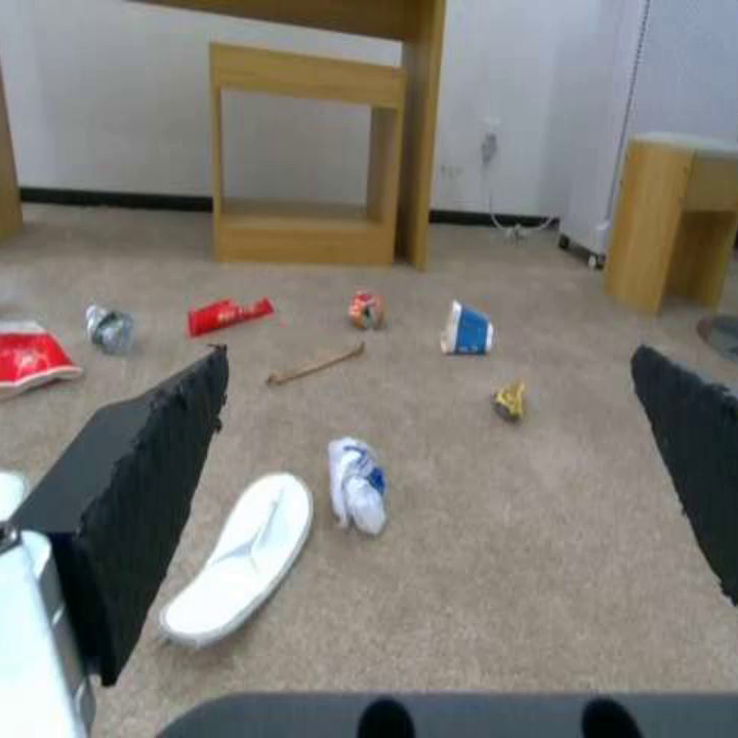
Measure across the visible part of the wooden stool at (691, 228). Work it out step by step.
True size ≈ 40.8 cm
Endpoints: (615, 213), (735, 237)
Size in pixels = √((735 - 615)² + (237 - 213)²) = 122 px
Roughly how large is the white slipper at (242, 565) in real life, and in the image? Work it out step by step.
True size ≈ 24.1 cm
Endpoints: (188, 645), (301, 480)
Size in pixels = √((301 - 188)² + (645 - 480)²) = 200 px
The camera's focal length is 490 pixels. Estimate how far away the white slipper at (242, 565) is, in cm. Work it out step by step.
Depth = focal length · true size / size in pixels = 490 · 24.1 / 200 = 59.0 cm
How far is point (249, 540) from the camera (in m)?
0.609
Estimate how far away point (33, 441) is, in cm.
76.3
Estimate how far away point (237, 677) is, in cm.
50.8
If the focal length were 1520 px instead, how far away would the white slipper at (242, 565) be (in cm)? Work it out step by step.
Depth = focal length · true size / size in pixels = 1520 · 24.1 / 200 = 183.2 cm
